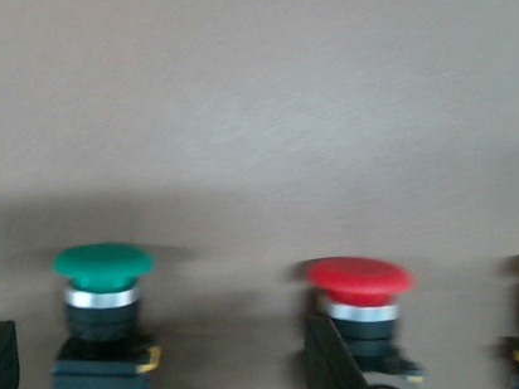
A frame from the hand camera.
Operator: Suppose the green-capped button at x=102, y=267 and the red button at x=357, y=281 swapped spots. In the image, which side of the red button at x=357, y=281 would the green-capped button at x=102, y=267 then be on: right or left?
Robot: right
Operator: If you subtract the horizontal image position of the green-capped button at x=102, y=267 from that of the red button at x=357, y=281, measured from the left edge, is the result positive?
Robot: yes
